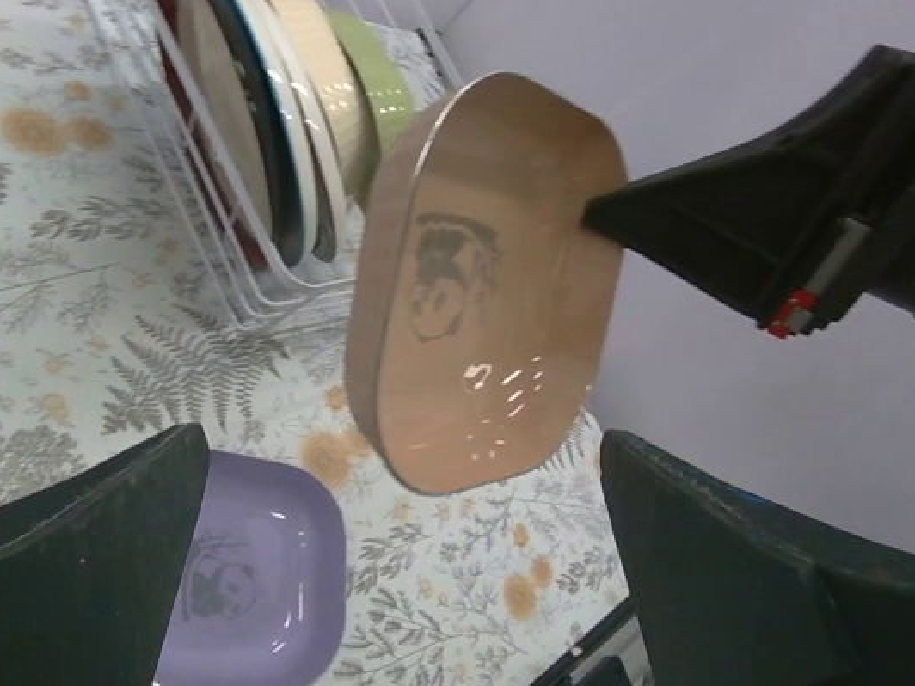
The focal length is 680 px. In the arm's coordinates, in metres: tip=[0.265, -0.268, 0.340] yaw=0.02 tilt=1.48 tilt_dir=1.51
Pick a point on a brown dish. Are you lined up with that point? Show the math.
Brown dish: pixel (484, 282)
Where the gripper would land if lowered vertically: (25, 641)
Error right in the picture ≈ 0.078 m
Error up in the picture ≈ 0.114 m
Picture right, in the arm's axes = (cos(yaw), sin(yaw)) = (cos(0.02), sin(0.02)) = (1.000, 0.020)
Picture up, in the arm's axes = (-sin(yaw), cos(yaw)) = (-0.020, 1.000)
Move = error right × picture right + error up × picture up = 0.078 × (1.000, 0.020) + 0.114 × (-0.020, 1.000) = (0.076, 0.116) m
Target = tip + move = (0.265, -0.268) + (0.076, 0.116) = (0.341, -0.152) m
Length of the move = √(0.076² + 0.116²) = 0.139 m
Lined up (within 0.02 m)? 0.139 ≥ 0.02, so no
